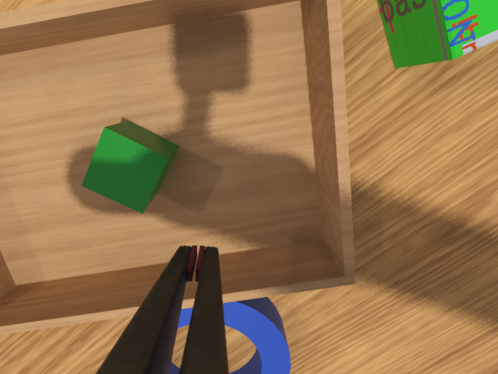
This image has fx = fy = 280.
If we only count the gripper's forward direction, how far is the cube at (129,165) from the fingertips?
About 3.6 cm, forward only.

how much do we translate the arm in the plane perpendicular to the gripper's axis to target the tray at (186,87)
Correction is 1.2 cm to the left and 6.5 cm up.

With respect to the gripper, is the cube at (129,165) located on the left or on the right?
Left for the cube at (129,165).

does the surface at (487,226) fall within 9 cm of gripper tips
Return a boolean.
False

